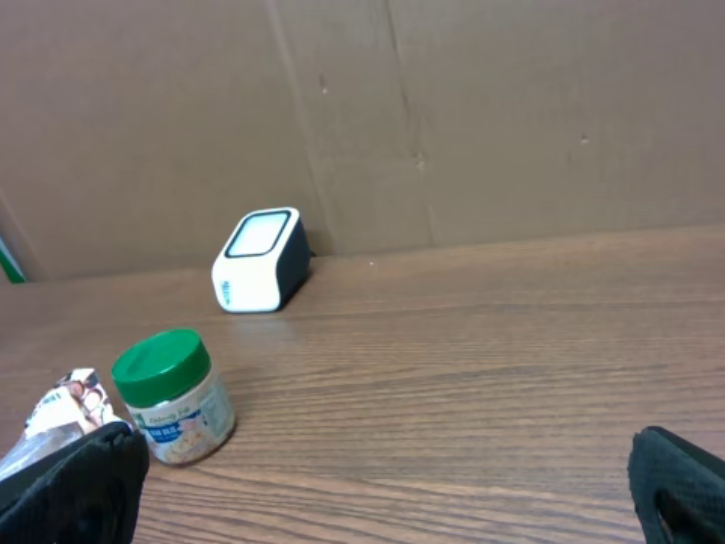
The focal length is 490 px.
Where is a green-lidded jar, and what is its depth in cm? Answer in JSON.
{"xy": [165, 372], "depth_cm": 34.2}
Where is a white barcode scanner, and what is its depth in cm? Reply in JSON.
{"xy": [259, 272], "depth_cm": 56.1}
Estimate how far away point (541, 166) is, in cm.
57.4
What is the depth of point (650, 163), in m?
0.540
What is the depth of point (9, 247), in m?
0.905
